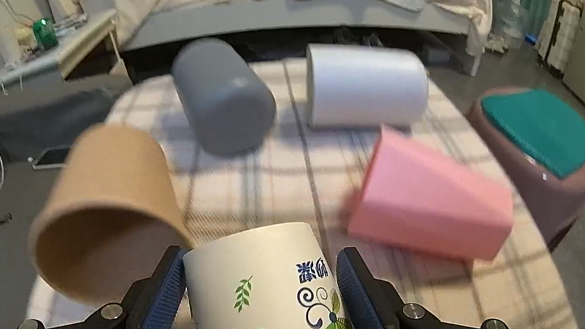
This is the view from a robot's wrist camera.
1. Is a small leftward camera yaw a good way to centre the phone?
yes
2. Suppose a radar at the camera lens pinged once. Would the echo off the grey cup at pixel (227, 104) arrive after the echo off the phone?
no
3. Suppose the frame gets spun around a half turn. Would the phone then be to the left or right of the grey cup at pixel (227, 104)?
right
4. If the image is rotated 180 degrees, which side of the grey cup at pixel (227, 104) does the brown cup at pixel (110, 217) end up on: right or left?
right
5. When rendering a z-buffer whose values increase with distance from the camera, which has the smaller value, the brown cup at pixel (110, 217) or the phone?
the brown cup
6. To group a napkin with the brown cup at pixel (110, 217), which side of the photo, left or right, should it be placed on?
left
